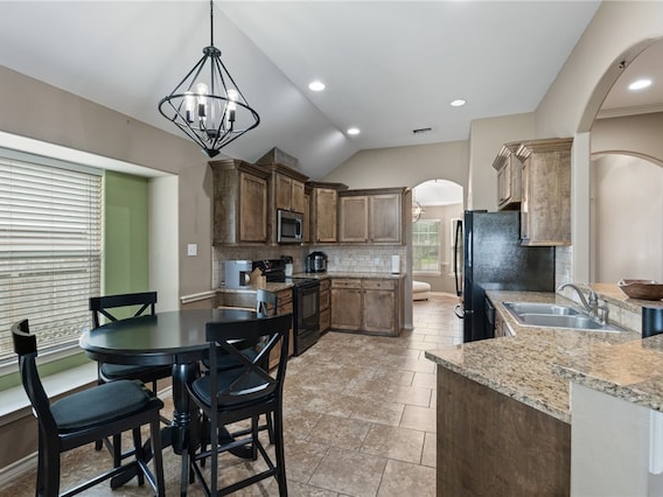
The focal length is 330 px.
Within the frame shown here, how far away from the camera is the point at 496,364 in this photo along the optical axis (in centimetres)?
130

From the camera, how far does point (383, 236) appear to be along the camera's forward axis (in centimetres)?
551

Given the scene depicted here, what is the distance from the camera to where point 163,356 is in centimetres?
170

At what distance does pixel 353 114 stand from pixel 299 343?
3.12 m

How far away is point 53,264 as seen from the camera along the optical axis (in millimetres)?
2717

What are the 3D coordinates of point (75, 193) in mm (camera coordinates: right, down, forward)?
(-2231, -482, 2868)

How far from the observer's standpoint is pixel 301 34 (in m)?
2.72

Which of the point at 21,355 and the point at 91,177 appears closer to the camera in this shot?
the point at 21,355

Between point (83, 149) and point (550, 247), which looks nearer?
point (83, 149)

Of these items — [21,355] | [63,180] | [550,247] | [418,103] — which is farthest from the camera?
[418,103]

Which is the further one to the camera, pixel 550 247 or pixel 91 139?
pixel 550 247

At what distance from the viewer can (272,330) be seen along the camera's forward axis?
1714 mm

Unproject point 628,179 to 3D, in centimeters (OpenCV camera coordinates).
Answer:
(426, -99, 472)

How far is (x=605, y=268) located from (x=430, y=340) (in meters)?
2.91

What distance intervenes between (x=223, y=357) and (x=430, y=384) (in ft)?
7.13

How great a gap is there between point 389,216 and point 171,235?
11.1 ft

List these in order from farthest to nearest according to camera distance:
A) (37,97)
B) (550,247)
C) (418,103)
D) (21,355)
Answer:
(418,103) > (550,247) > (37,97) > (21,355)

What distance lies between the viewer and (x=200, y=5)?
2.35 m

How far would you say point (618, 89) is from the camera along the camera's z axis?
347 cm

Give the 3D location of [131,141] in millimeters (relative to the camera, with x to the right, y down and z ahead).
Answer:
(-1744, -930, 2870)

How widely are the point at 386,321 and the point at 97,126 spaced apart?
4261 mm

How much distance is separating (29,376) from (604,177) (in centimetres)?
682

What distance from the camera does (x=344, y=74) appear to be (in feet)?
11.0
